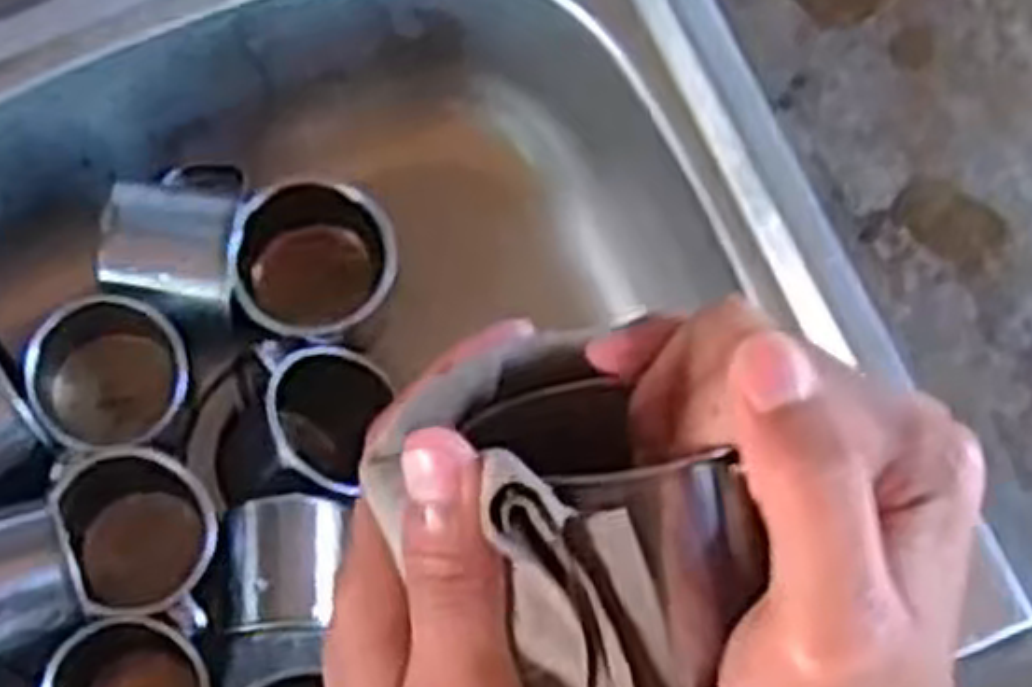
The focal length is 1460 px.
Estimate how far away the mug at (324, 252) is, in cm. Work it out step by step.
Endpoints: (232, 261), (397, 261)
Real size ≈ 7.6 cm
Apparent size = 397 - 232 = 165 px
Distance from the camera = focal length * real size / apparent size = 1460 * 7.6 / 165 = 67.2 cm
